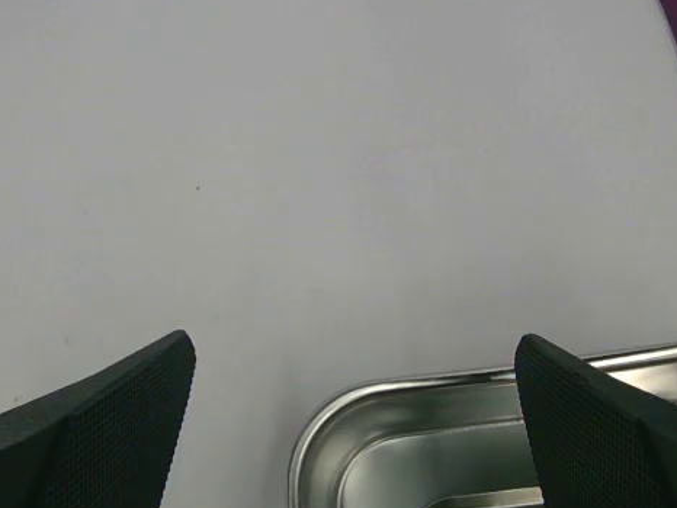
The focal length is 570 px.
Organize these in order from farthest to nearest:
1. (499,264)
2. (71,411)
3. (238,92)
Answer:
(238,92) > (499,264) > (71,411)

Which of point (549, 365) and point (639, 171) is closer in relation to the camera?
point (549, 365)

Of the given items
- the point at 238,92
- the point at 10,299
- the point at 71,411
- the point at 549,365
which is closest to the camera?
the point at 71,411

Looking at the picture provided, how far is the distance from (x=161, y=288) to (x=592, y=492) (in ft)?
0.670

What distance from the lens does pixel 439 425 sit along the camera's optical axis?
0.206m

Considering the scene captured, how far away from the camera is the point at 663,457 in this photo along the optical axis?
7.7 cm

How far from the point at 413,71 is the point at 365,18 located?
5.3 cm

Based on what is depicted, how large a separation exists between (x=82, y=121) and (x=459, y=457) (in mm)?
266

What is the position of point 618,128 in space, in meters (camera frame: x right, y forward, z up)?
(0.130, 0.260, 0.058)

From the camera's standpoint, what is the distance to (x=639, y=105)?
0.870 feet

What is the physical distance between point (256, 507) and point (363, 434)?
47mm

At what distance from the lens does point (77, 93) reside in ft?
1.093

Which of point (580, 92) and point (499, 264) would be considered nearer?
point (499, 264)

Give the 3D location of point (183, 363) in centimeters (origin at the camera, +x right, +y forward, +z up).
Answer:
(-4.0, 14.6, -2.8)

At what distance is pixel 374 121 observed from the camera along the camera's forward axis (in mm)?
286

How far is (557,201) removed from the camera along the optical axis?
24.6 centimetres

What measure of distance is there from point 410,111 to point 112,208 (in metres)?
0.156

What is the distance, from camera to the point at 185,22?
350mm

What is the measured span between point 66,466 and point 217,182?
0.208 meters

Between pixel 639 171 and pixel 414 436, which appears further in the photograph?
pixel 639 171

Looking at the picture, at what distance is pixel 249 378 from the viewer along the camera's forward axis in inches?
9.02

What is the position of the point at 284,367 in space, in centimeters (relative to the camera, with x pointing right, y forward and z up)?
(-2.2, 22.9, -4.6)

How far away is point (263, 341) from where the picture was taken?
0.775 ft
